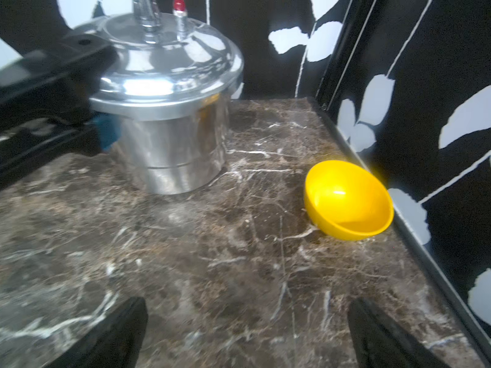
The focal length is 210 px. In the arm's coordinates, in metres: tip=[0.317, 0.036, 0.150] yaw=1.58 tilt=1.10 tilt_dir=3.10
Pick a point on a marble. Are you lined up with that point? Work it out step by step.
Marble: at (248, 285)
Spot straight below the gripper: (231, 330)
Error right in the image ≈ 0.018 m
Error up in the image ≈ 0.042 m
Image right, in the arm's axes = (cos(yaw), sin(yaw)) = (cos(1.58), sin(1.58)) = (-0.009, 1.000)
Image up, in the arm's axes = (-sin(yaw), cos(yaw)) = (-1.000, -0.009)
Move = error right × image right + error up × image up = 0.018 × (-0.009, 1.000) + 0.042 × (-1.000, -0.009) = (-0.042, 0.018) m
Target = tip + move = (0.317, 0.036) + (-0.042, 0.018) = (0.275, 0.054) m
Length of the move = √((-0.042)² + 0.018²) = 0.046 m
Lined up (within 0.02 m)? 0.046 ≥ 0.02, so no
